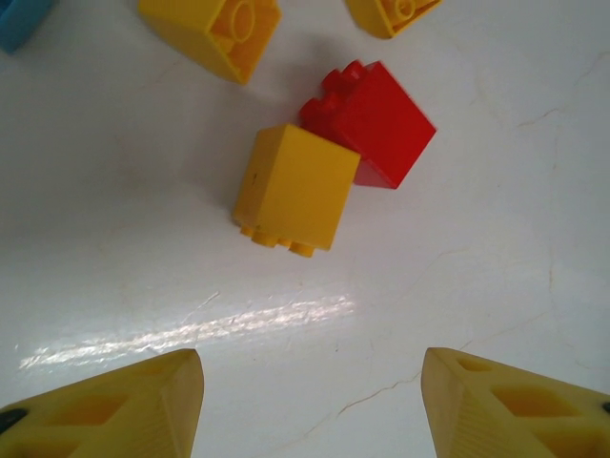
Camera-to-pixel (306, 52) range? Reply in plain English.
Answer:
Along the camera's viewing axis, pixel (306, 52) is 0.157 m out.
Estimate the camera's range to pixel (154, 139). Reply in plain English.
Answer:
Pixel (154, 139) is at a depth of 0.139 m.
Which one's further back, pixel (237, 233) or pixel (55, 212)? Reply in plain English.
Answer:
Given pixel (237, 233) and pixel (55, 212), the farther one from the lens is pixel (237, 233).
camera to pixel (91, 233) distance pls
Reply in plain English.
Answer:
The estimated depth of pixel (91, 233) from the camera is 0.135 m.
